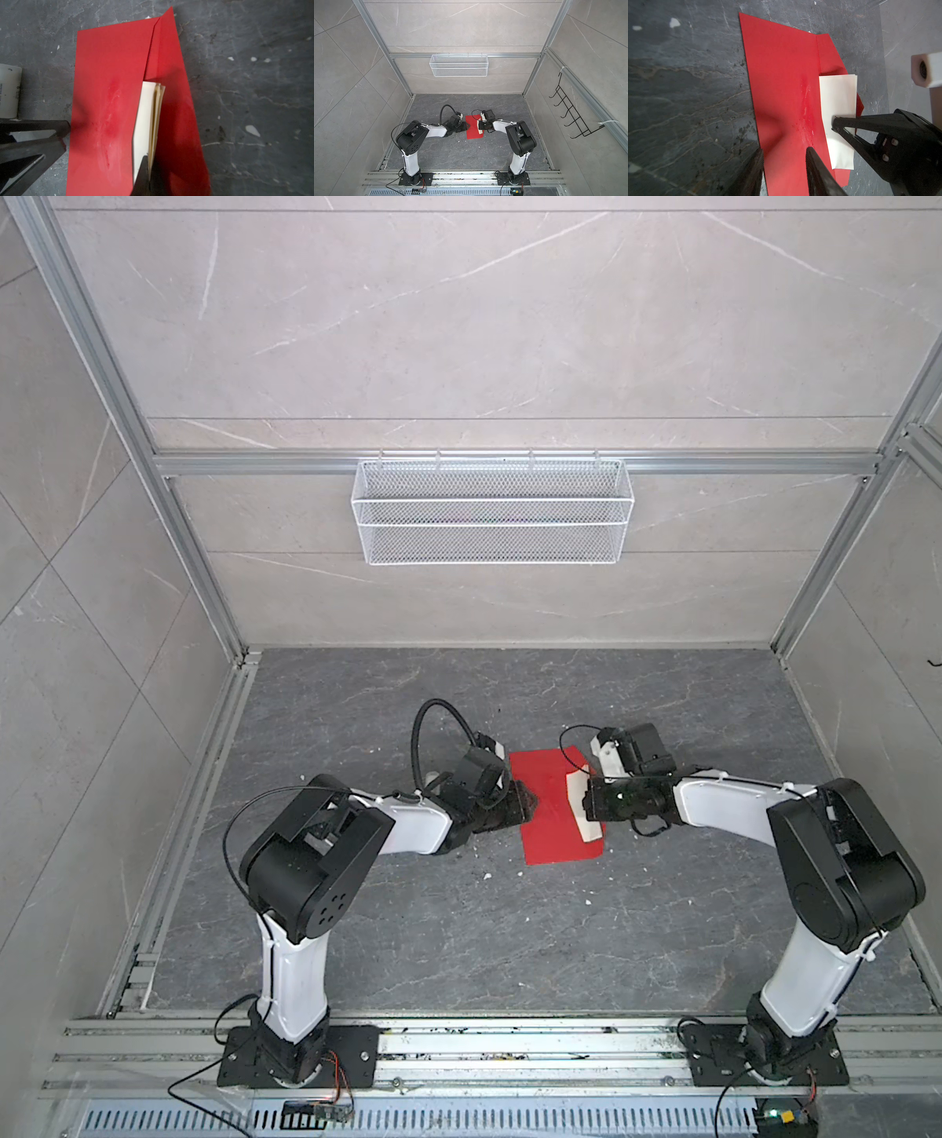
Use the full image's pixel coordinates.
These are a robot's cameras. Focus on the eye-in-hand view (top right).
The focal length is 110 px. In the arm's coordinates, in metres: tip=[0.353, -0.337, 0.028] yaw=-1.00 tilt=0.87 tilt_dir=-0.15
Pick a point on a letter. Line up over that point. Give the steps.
Letter: at (838, 95)
Going straight down, the gripper lands at: (774, 151)
Gap right in the image ≈ 0.089 m
Gap up in the image ≈ 0.056 m
Image right, in the arm's axes = (cos(yaw), sin(yaw)) = (cos(-1.00), sin(-1.00)) = (0.540, -0.841)
Image up, in the arm's axes = (-sin(yaw), cos(yaw)) = (0.841, 0.540)
Move = gap right * image right + gap up * image up = 0.089 * (0.540, -0.841) + 0.056 * (0.841, 0.540) = (0.095, -0.045) m
New position = tip + move = (0.353, -0.337) + (0.095, -0.045) = (0.448, -0.382) m
Distance to move = sqrt(0.095^2 + (-0.045)^2) = 0.105 m
Lined up to begin with (within 0.02 m)? 0.105 >= 0.02, so no
